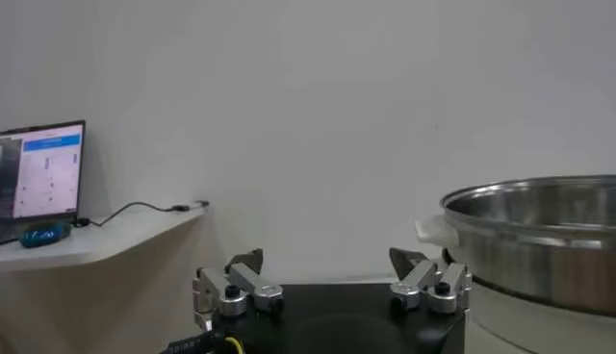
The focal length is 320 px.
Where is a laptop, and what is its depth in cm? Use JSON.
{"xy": [41, 150], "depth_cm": 78.0}
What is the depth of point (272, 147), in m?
0.730
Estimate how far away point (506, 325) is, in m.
0.311
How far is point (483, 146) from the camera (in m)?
0.674
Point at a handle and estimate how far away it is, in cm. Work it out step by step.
Pixel: (437, 234)
Edges: (418, 236), (454, 229)
Apparent size = sqrt((454 - 418)^2 + (236 - 229)^2) = 37 px
True size: about 4.1 cm
Distance from the camera = focal length * true size / apparent size = 320 * 4.1 / 37 = 35.5 cm
